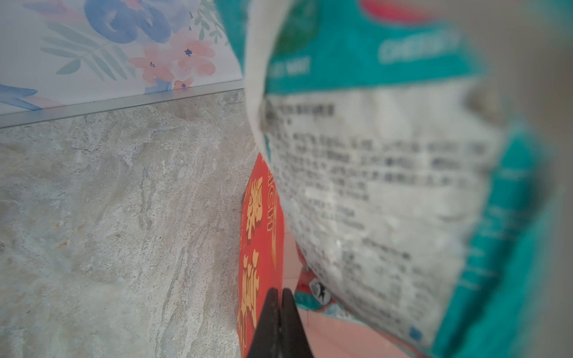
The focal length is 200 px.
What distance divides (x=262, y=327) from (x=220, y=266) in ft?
0.915

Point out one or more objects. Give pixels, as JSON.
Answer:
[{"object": "bag", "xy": [260, 236]}]

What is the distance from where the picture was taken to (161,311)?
0.931 feet

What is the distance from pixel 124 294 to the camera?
27.9 centimetres

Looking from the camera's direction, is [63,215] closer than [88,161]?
Yes

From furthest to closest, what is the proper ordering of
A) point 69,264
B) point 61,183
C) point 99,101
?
point 99,101
point 61,183
point 69,264

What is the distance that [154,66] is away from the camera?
1.211ft

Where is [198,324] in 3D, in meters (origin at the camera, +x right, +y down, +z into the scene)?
(-0.120, 0.190, 0.289)

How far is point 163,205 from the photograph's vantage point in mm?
330

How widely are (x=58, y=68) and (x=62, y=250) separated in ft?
0.848

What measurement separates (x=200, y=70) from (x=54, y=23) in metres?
0.200

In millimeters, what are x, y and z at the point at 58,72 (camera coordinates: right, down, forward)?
(-350, -162, 314)

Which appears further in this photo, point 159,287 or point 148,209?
point 148,209

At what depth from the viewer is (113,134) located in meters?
0.348

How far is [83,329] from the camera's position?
10.15 inches

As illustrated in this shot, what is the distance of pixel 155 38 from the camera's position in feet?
1.086

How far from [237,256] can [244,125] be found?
9.52 inches

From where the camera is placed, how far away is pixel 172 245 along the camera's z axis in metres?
0.314
